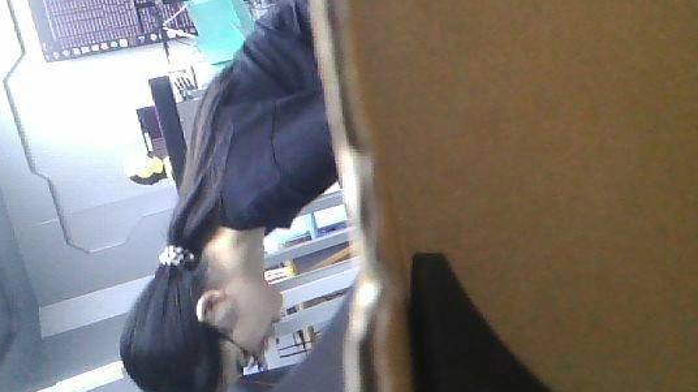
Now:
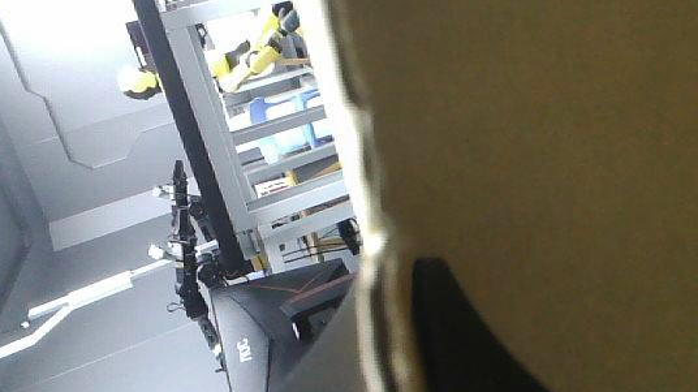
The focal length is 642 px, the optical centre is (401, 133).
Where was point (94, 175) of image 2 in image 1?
[91, 259]
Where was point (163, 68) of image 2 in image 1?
[174, 154]
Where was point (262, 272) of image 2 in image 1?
[257, 367]
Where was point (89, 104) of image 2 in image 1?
[92, 188]
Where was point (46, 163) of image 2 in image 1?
[44, 246]
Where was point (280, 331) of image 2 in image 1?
out of view
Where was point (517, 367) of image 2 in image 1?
on the gripper
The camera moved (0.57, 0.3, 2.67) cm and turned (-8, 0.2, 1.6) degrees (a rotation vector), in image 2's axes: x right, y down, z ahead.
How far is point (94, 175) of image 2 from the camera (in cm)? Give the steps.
Match in image 1: (91, 259)
Lens distortion: small
Corrected for the turn = (91, 259) rotated by (8, -0.2, -1.6) degrees = (96, 176)
Parallax in x = 96 - 94 = 2 px, too small to triangulate
Estimated depth ≈ 494.5 cm
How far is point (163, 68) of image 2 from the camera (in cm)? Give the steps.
Match in image 1: (174, 154)
Lens distortion: small
Corrected for the turn = (174, 154) rotated by (8, -0.2, -1.6) degrees = (170, 70)
Parallax in x = 170 - 163 = 7 px, too small to triangulate
Estimated depth ≈ 140.8 cm
